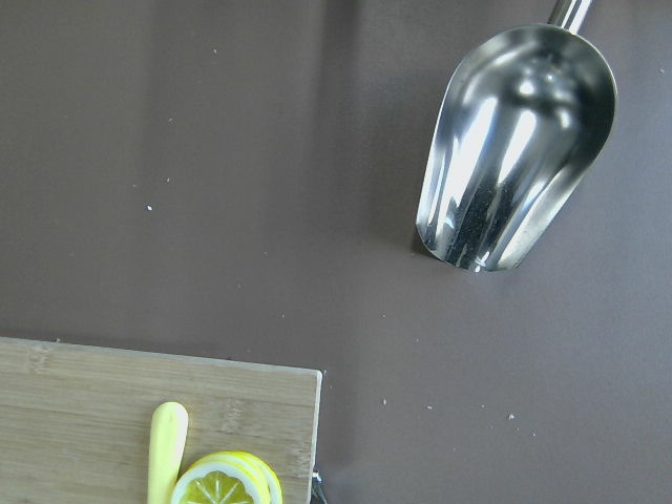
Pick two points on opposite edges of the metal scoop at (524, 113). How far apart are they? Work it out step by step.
Physical size ≈ 15.0 cm
Edge pixels: (433, 254), (577, 34)
Apparent size = sqrt((577 - 433)^2 + (254 - 34)^2) = 263 px
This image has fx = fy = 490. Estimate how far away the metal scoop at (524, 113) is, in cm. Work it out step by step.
Distance = focal length * physical size / apparent size = 490 * 15.0 / 263 = 27.9 cm
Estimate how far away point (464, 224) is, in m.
0.304
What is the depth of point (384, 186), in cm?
32.6
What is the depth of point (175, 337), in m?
0.329
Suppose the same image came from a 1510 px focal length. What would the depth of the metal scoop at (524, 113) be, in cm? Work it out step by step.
Distance = focal length * physical size / apparent size = 1510 * 15.0 / 263 = 86.1 cm
